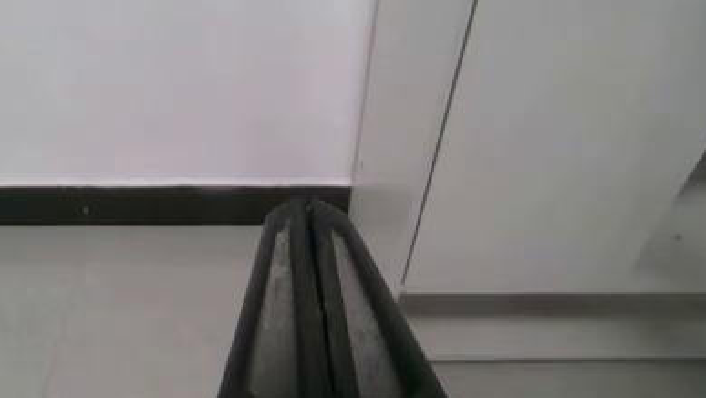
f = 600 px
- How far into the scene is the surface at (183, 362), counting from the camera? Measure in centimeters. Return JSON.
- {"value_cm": 63.3}
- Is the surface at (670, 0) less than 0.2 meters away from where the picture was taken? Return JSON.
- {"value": false}
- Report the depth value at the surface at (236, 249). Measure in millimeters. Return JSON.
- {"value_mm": 768}
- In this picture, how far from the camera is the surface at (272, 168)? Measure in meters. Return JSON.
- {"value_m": 0.759}
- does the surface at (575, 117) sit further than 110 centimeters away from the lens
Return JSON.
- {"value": false}
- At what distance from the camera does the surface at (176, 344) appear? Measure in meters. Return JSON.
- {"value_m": 0.649}
